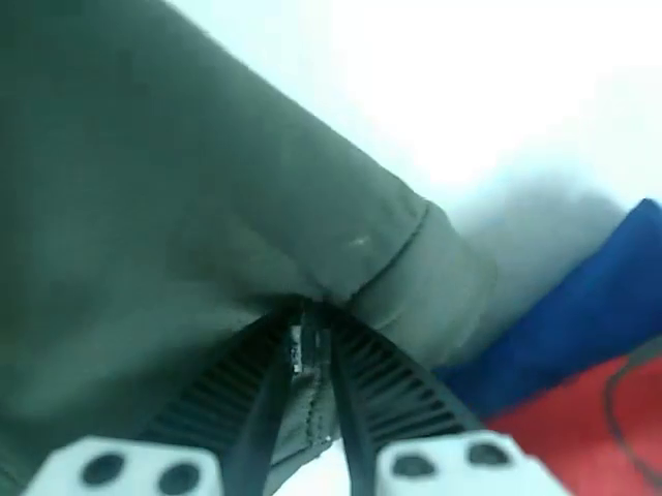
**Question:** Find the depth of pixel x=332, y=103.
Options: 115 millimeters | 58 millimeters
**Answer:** 115 millimeters

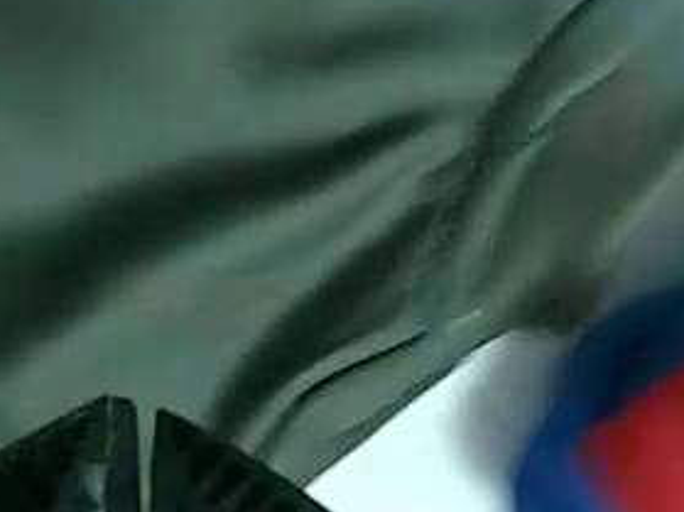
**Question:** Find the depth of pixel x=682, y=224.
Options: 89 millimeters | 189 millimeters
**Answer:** 189 millimeters

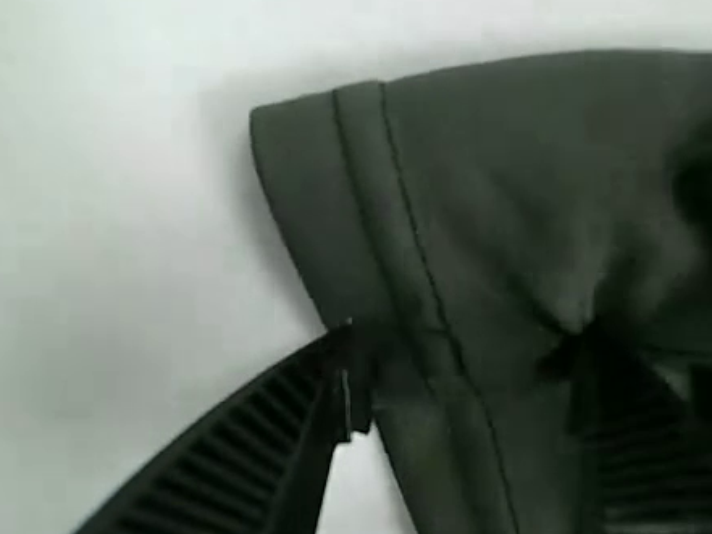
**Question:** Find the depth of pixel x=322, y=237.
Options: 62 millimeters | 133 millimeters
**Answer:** 133 millimeters

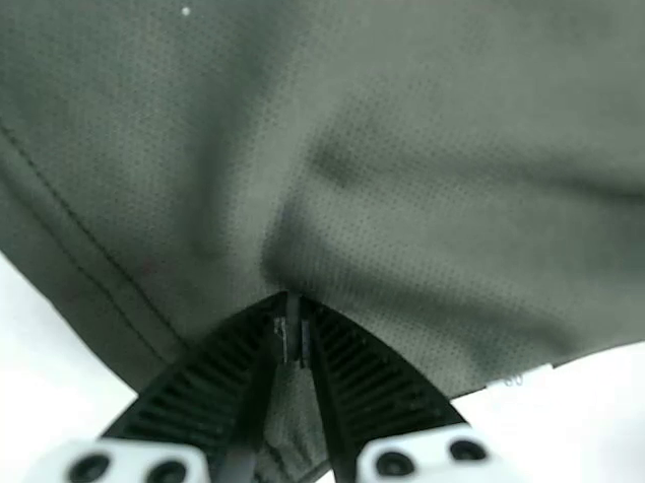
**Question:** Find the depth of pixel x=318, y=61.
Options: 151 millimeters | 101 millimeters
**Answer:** 101 millimeters

